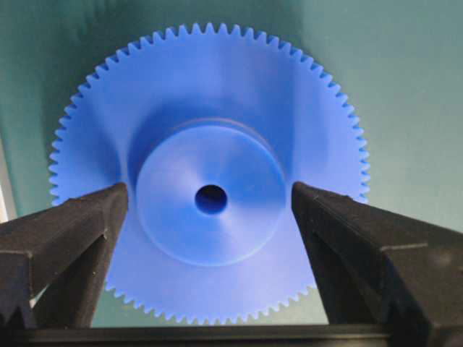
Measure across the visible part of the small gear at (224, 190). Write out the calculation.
Actual span ≈ 11.6 cm
Opposite edges: (132, 42), (291, 297)
Apparent span = √((291 − 132)² + (297 − 42)²) = 301 px
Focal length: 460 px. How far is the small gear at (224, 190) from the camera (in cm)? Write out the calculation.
Depth = focal length × actual span / apparent span = 460 × 11.6 / 301 = 17.7 cm
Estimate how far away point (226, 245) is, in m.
0.173
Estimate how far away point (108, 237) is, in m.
0.147
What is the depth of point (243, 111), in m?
0.168
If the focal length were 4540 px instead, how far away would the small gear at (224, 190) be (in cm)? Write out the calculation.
Depth = focal length × actual span / apparent span = 4540 × 11.6 / 301 = 175.0 cm
